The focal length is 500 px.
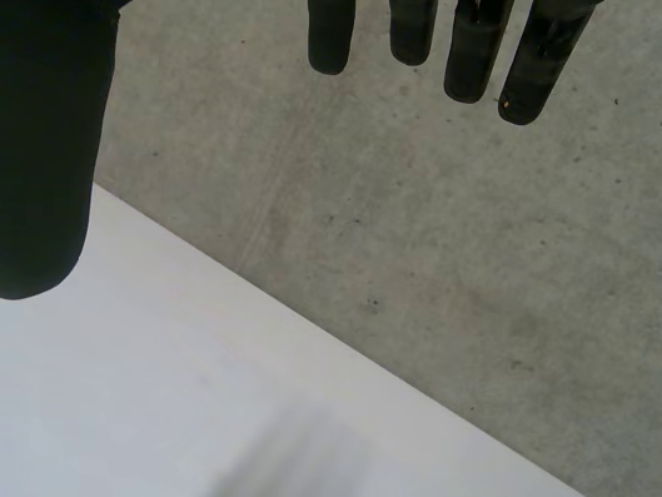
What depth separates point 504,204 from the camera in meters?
0.630

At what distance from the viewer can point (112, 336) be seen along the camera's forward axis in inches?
20.19

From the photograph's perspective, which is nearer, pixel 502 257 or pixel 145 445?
pixel 145 445

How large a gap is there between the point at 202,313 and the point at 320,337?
0.177 m

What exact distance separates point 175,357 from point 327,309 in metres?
0.260

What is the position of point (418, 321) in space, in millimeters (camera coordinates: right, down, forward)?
(121, 100, 691)

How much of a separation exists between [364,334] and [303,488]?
0.282 metres

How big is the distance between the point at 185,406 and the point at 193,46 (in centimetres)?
52.6

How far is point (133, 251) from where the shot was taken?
68.7 centimetres

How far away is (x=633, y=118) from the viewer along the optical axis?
571 millimetres

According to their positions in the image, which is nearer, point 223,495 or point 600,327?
point 223,495

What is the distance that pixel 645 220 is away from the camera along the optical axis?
1.918 feet

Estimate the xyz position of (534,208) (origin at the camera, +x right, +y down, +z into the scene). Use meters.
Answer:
(0.254, -0.050, 0.620)

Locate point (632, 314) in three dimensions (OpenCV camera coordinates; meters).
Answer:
(0.364, 0.080, 0.606)

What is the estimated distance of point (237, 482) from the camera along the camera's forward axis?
0.433 metres

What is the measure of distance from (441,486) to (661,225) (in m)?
0.391

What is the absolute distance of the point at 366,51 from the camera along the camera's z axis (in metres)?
0.650

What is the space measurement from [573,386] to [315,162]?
0.449m

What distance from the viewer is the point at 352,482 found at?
0.501 meters

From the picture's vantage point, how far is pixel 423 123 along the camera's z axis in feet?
2.112

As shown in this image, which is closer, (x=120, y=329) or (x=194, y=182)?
(x=120, y=329)
